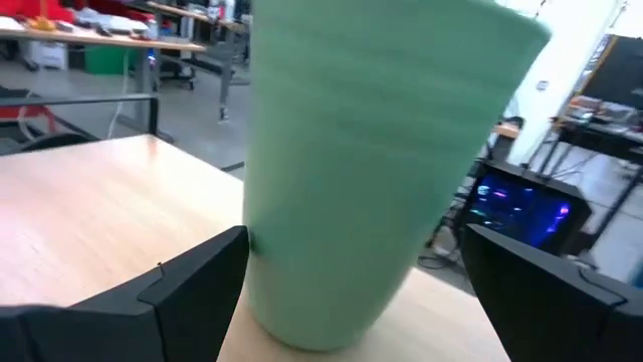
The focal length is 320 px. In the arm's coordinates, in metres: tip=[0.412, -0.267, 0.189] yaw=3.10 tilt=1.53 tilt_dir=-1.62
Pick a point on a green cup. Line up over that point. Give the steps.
Green cup: pixel (363, 172)
Going straight down, the gripper lands at: (324, 337)
Error right in the image ≈ -0.007 m (as if seen from straight overhead; perspective puts the point's pixel right of the landing spot)
Error up in the image ≈ -0.019 m (as if seen from straight overhead; perspective puts the point's pixel above the landing spot)
Image right, in the arm's axes = (cos(yaw), sin(yaw)) = (cos(3.10), sin(3.10)) = (-0.999, 0.042)
Image up, in the arm's axes = (-sin(yaw), cos(yaw)) = (-0.042, -0.999)
Move = error right × image right + error up × image up = -0.007 × (-0.999, 0.042) + (-0.019) × (-0.042, -0.999) = (0.008, 0.019) m
Target = tip + move = (0.412, -0.267) + (0.008, 0.019) = (0.420, -0.248) m
Distance to move = √(0.008² + 0.019²) = 0.021 m
Lined up already (within 0.02 m)? 0.021 ≥ 0.02, so no
